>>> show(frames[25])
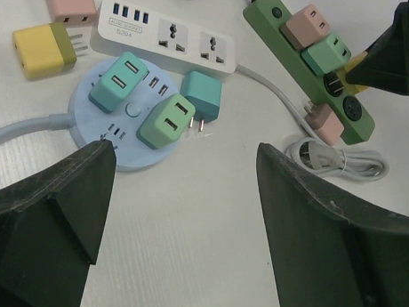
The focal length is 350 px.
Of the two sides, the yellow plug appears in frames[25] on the left.
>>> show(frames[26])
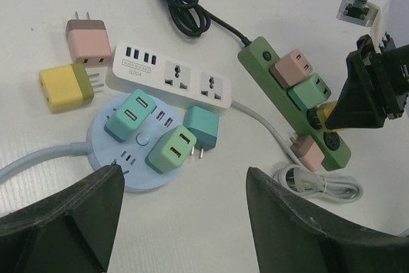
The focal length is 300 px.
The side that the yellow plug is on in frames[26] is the left.
